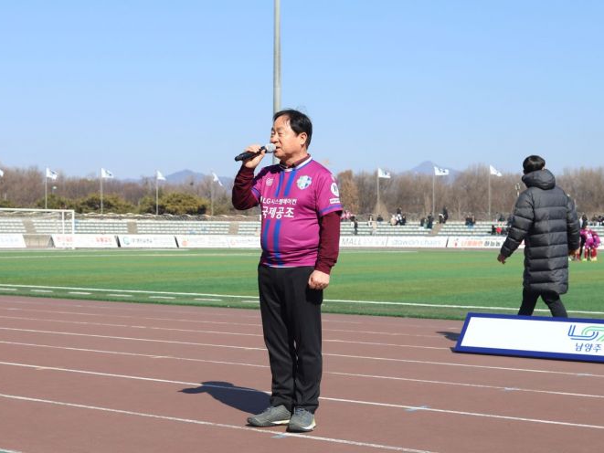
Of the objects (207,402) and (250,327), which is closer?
(207,402)

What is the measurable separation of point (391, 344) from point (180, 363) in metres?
2.74

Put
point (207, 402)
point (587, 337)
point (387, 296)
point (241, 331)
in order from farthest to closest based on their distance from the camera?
point (387, 296) > point (241, 331) > point (587, 337) > point (207, 402)

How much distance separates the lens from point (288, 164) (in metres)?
7.01

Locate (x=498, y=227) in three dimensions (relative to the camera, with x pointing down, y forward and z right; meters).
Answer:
(0.10, 73.43, 13.83)

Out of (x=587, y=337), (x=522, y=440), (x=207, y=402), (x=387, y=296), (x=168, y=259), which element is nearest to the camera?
(x=522, y=440)

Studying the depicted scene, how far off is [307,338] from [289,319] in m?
0.18

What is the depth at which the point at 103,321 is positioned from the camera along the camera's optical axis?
576 inches

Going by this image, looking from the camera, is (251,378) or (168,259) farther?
(168,259)

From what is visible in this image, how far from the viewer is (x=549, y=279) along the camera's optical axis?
10782 mm

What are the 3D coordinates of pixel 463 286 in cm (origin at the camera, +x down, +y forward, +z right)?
(138, 2411, 374)

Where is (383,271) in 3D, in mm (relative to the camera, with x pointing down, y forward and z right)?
(1370, 31548, 2462)

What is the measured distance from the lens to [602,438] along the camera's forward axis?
21.7 feet

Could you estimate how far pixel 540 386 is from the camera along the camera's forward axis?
888 cm

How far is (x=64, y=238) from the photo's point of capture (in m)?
57.4

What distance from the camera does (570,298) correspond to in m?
20.1

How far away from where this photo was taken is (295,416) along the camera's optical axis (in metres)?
6.84

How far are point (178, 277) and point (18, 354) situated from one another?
17.0 metres

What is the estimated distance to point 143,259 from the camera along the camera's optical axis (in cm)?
4096

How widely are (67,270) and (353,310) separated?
659 inches

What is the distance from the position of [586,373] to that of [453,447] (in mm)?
3666

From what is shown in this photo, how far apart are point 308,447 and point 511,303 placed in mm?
12997

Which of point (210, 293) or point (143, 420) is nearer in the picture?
point (143, 420)
